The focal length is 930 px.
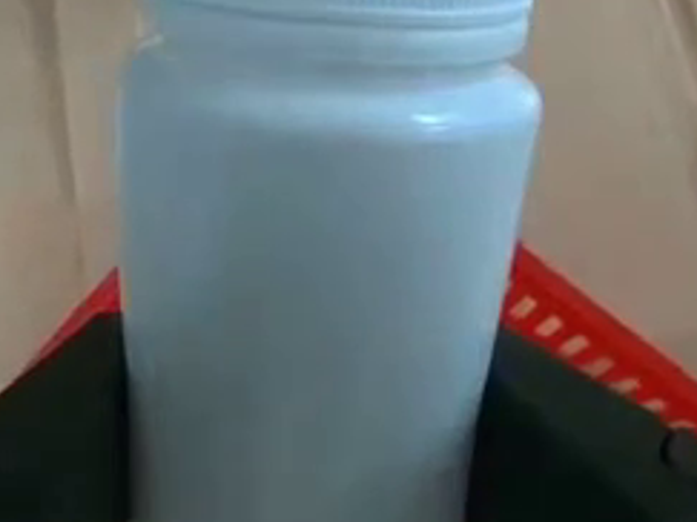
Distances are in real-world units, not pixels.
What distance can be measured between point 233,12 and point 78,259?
0.206 meters

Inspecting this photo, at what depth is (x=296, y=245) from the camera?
76 millimetres

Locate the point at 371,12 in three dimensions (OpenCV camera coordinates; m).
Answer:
(0.002, -0.019, 0.071)

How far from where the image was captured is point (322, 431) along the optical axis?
0.082 meters

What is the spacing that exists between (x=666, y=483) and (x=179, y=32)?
0.164 feet

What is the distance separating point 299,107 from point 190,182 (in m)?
0.011

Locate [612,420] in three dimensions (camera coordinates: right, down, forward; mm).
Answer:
(21, 13, 81)

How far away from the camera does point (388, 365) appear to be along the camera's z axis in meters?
0.081

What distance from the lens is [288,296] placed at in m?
0.077

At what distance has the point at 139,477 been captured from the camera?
0.294 feet

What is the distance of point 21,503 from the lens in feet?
0.204

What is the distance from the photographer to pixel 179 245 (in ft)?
0.259

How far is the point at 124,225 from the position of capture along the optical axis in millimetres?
84

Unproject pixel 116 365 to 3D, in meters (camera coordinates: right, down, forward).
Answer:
(-0.023, 0.010, 0.089)

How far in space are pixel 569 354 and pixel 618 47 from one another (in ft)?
0.359

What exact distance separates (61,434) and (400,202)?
0.033 metres

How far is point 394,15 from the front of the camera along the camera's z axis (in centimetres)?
7.1

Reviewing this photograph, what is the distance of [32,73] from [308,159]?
9.02 inches
